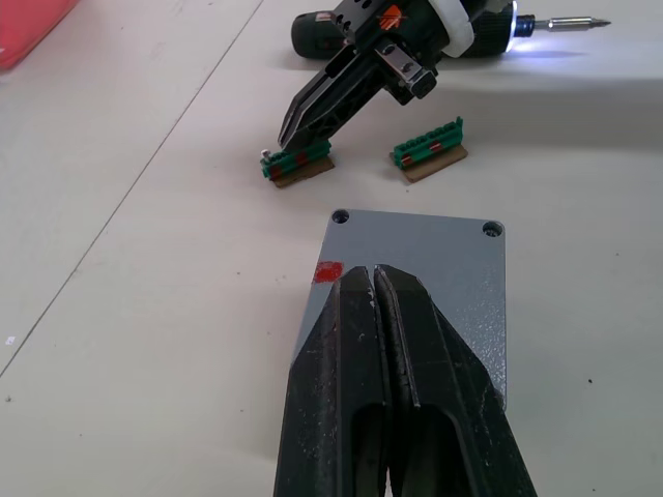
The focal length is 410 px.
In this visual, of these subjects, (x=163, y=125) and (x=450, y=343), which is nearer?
(x=450, y=343)

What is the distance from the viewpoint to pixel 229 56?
374 mm

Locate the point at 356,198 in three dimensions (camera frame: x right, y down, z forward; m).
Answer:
(0.016, -0.029, 0.258)

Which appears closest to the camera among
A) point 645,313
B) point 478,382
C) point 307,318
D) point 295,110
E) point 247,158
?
point 478,382

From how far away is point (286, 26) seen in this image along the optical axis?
1.272 feet

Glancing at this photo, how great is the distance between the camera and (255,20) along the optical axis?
1.322 ft

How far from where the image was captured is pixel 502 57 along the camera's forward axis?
12.62 inches

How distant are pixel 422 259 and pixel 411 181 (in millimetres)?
115

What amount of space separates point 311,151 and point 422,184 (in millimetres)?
75

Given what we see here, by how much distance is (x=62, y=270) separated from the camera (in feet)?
0.85

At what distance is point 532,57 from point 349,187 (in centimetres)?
18.8

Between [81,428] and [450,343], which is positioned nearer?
[450,343]

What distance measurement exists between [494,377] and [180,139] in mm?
283

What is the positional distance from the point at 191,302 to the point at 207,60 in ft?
0.82

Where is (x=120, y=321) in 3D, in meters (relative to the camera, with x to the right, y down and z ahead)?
(-0.119, 0.043, 0.230)

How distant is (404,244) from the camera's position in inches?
6.36

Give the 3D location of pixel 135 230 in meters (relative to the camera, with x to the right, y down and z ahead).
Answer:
(-0.129, -0.010, 0.269)

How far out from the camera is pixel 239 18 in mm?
409

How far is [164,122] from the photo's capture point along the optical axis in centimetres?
33.2

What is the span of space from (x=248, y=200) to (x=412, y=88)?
5.01 inches

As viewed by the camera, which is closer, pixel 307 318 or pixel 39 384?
pixel 307 318

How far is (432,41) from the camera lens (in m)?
0.21

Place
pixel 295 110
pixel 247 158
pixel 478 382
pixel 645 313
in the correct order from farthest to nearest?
1. pixel 247 158
2. pixel 295 110
3. pixel 645 313
4. pixel 478 382
